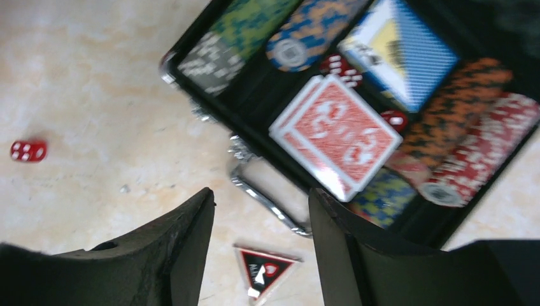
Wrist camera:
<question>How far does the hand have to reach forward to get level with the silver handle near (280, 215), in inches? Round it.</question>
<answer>Around 2 in forward.</answer>
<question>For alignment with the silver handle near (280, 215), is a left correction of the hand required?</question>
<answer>no</answer>
